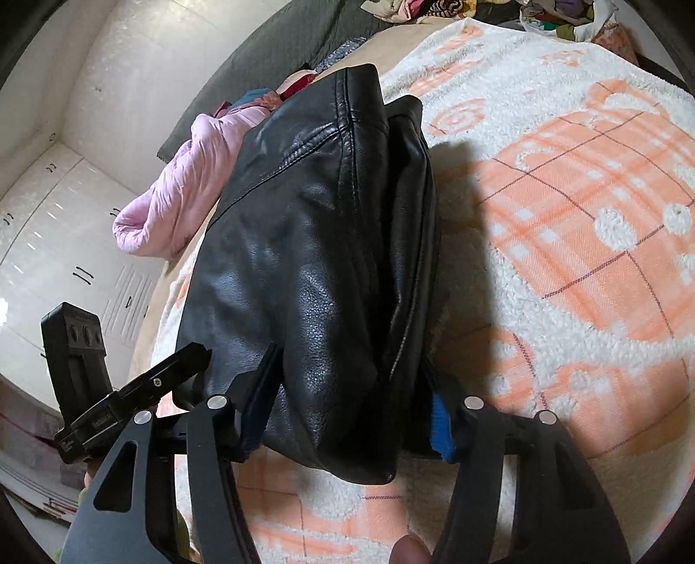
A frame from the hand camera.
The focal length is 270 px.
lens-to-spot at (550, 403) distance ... 79 mm
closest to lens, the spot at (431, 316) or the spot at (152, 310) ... the spot at (431, 316)
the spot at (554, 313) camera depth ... 93 mm
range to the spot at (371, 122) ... 133 mm
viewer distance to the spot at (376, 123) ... 134 mm
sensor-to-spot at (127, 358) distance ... 1654 mm
